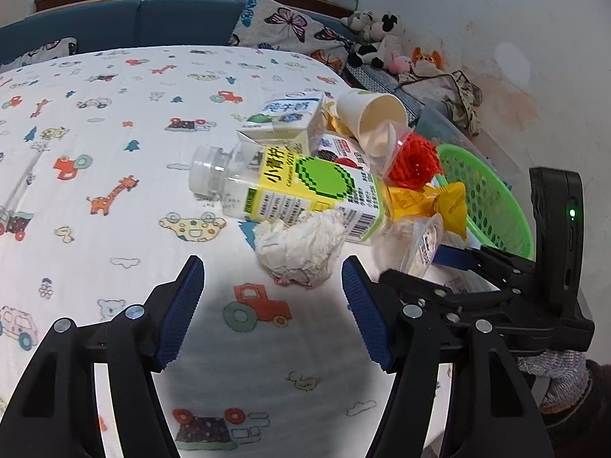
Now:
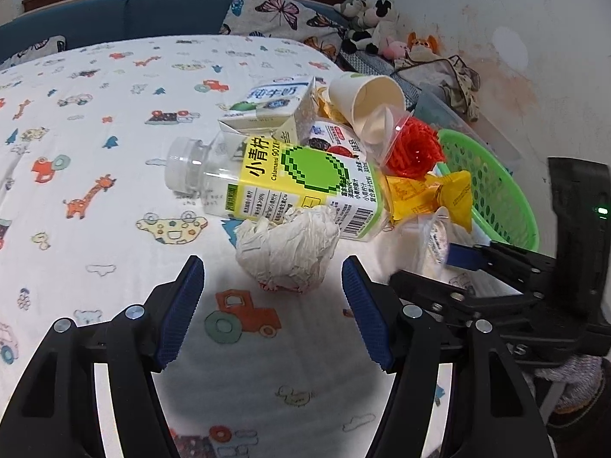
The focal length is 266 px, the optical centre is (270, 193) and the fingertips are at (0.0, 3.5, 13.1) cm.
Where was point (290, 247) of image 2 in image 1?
[304, 244]
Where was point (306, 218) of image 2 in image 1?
[318, 220]
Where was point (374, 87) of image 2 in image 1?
[379, 104]
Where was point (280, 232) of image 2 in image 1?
[295, 231]
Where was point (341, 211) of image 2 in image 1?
[347, 215]
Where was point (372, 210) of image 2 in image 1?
[375, 215]
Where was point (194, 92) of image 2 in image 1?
[210, 102]
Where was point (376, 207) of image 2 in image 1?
[378, 213]
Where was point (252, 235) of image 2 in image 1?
[270, 233]
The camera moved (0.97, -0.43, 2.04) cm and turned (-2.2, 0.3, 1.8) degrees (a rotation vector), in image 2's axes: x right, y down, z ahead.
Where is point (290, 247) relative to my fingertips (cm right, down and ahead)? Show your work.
Same point in image 1: (304, 244)
Lens distortion: too large to triangulate
Depth ≈ 13.4 cm
Right of the camera = (x - centre x) · depth / focal length = (290 - 270) · 13.4 / 266 = 1.0 cm
Down from the camera = (y - centre y) · depth / focal length = (247 - 193) · 13.4 / 266 = 2.7 cm
From the fingertips = (right, down, depth) - fingertips = (1.0, 2.7, 13.4) - (0.0, 3.5, 13.1) = (1.0, -0.8, 0.3) cm
If I closed now, would that point be between the fingertips? maybe
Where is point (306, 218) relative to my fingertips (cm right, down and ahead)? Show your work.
Same point in image 1: (318, 220)
Lens distortion: small
With the camera's turn undone = (318, 220) rotated by (2.2, -0.3, -1.8) degrees = (317, 208)
Disparity in x = 317 - 306 = 11 px
Pixels from centre = 317 - 270 = 47 px
Depth = (focal length · move right - pixels from centre · move ahead) / disparity = (266 · 0.97 - 47 · 2.04) / 11 = (258.02 - 95.88) / 11 = 162.14 / 11 = 14.7 cm
Right of the camera = (x - centre x) · depth / focal length = (306 - 270) · 14.7 / 266 = 2.0 cm
Down from the camera = (y - centre y) · depth / focal length = (218 - 193) · 14.7 / 266 = 1.4 cm
From the fingertips = (right, down, depth) - fingertips = (2.0, 1.4, 14.7) - (0.0, 3.5, 13.1) = (2.0, -2.1, 1.6) cm
If I closed now, would that point be between the fingertips? no
